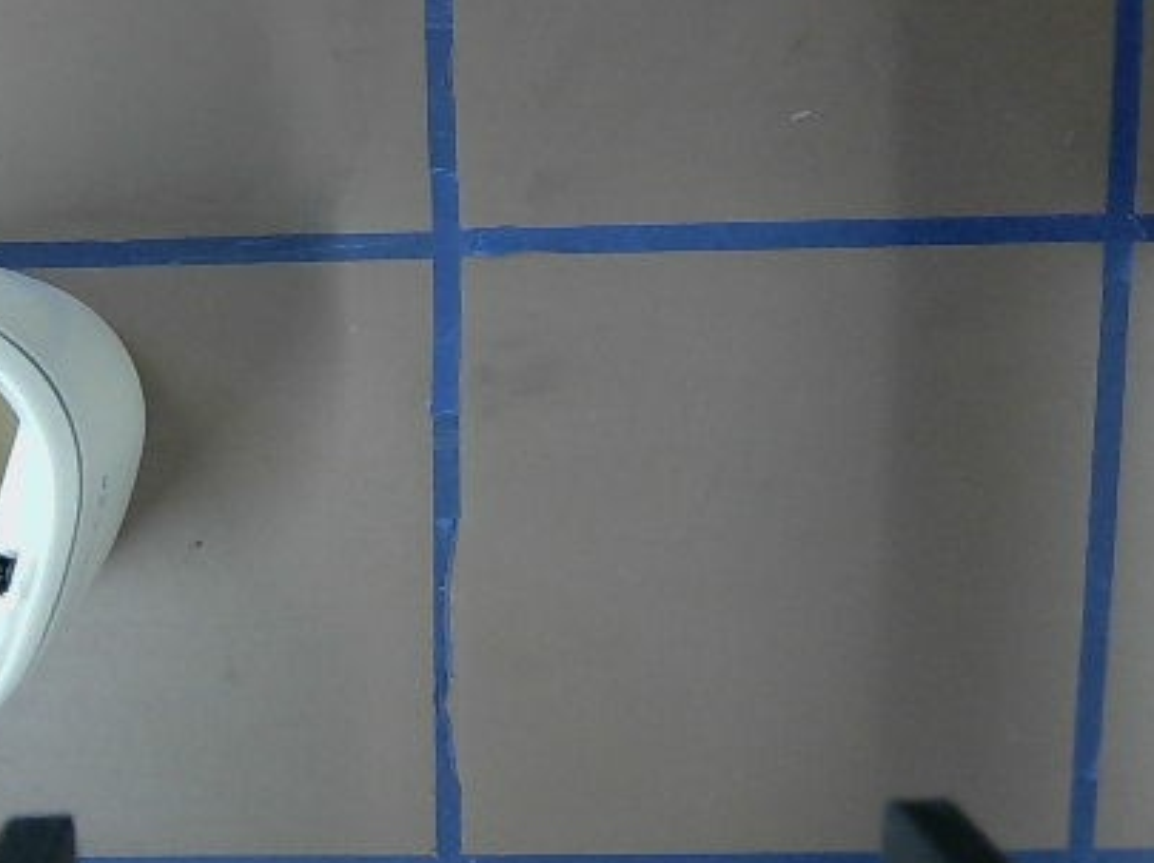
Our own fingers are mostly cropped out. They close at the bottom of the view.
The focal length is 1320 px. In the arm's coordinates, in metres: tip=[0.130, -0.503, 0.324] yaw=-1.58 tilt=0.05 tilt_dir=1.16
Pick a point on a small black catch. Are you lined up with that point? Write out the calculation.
Small black catch: pixel (1, 579)
Spot straight below the gripper: (449, 452)
Offset right in the image ≈ -0.122 m
Offset up in the image ≈ -0.013 m
Image right, in the arm's axes = (cos(yaw), sin(yaw)) = (cos(-1.58), sin(-1.58)) = (-0.009, -1.000)
Image up, in the arm's axes = (-sin(yaw), cos(yaw)) = (1.000, -0.009)
Move = offset right × image right + offset up × image up = -0.122 × (-0.009, -1.000) + (-0.013) × (1.000, -0.009) = (-0.012, 0.122) m
New position = tip + move = (0.130, -0.503) + (-0.012, 0.122) = (0.118, -0.381) m
Length of the move = √((-0.012)² + 0.122²) = 0.123 m
Lined up (within 0.02 m)? 0.123 ≥ 0.02, so no
